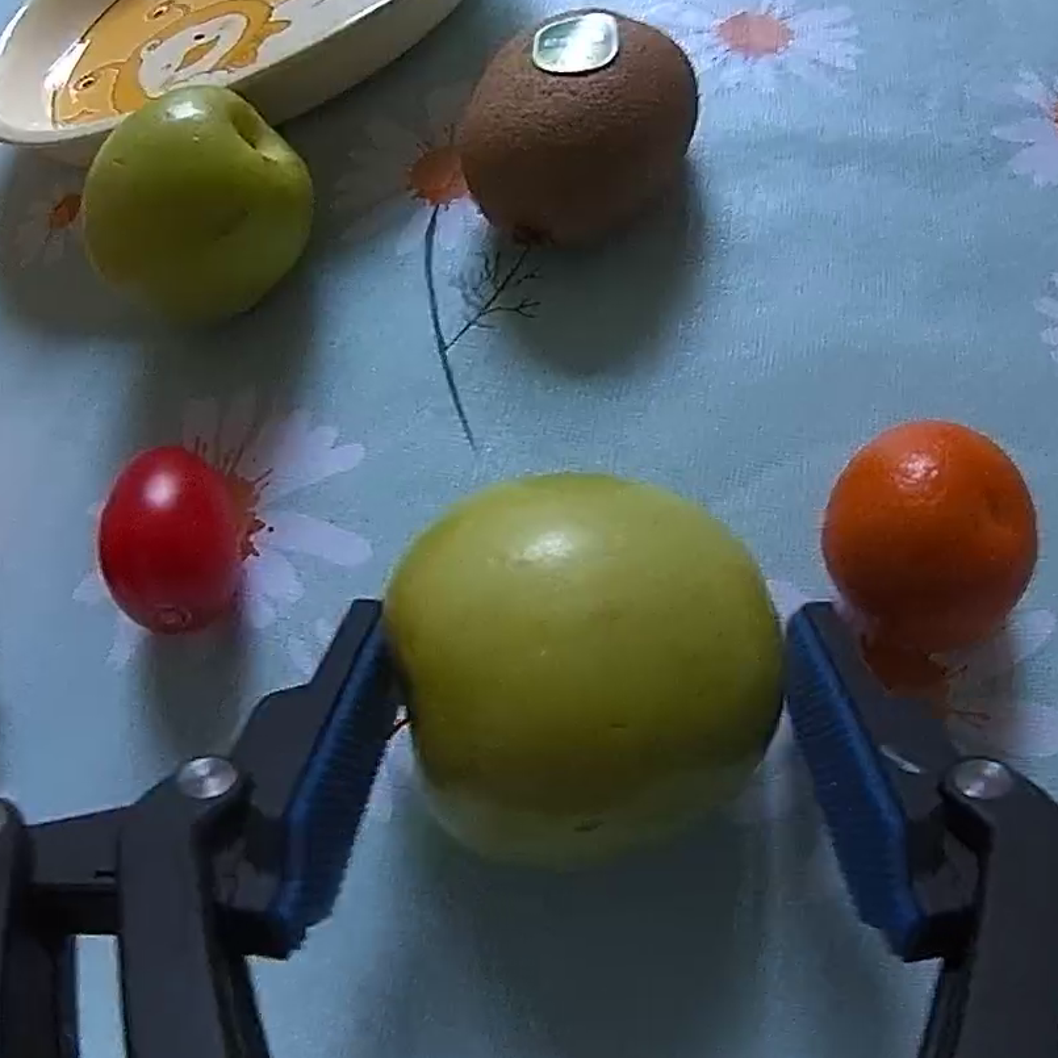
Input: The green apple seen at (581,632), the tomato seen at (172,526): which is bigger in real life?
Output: green apple
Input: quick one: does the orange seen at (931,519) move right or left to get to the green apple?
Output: left
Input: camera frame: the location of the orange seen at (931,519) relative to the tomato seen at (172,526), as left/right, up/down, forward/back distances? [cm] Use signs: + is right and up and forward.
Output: 12.2, 0.4, -1.6
